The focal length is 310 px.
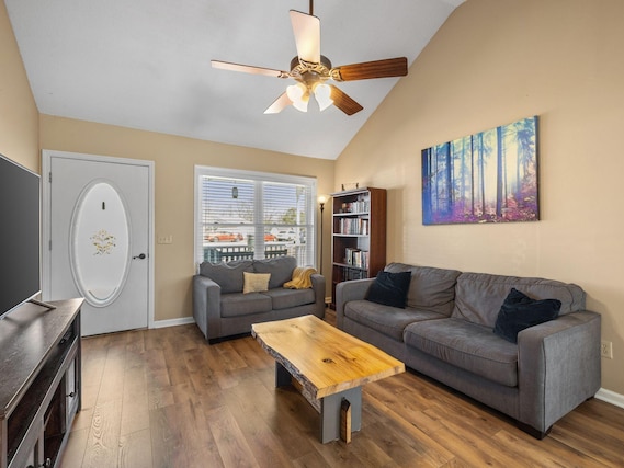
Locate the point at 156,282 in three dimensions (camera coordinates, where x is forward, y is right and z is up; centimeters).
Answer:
(390, -192, -60)

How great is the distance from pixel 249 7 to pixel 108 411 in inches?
130

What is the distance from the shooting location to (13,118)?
260cm

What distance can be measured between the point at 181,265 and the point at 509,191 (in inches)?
149

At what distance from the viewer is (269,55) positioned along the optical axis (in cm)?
313

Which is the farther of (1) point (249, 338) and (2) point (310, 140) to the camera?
(2) point (310, 140)

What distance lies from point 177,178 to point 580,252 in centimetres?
426

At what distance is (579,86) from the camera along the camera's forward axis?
2.24 m

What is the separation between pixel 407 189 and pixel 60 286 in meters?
4.10

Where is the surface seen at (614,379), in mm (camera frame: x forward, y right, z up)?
(2087, 2151, -1035)

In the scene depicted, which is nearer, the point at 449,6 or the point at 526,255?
the point at 526,255

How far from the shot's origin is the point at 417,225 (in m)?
3.62

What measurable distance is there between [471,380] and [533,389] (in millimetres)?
427

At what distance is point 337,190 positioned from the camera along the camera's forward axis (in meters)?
5.19

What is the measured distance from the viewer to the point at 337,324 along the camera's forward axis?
140 inches

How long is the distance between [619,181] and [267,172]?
3.83 metres

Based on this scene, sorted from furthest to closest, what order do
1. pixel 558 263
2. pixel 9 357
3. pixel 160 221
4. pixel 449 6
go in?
pixel 160 221
pixel 449 6
pixel 558 263
pixel 9 357

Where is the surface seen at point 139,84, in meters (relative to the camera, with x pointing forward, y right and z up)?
(3.26, -1.78, 1.55)

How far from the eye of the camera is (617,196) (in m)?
2.06

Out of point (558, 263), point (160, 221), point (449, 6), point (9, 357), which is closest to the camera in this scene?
point (9, 357)

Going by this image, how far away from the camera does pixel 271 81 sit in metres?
3.48

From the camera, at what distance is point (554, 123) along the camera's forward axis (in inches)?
93.7

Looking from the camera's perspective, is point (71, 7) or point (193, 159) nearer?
point (71, 7)
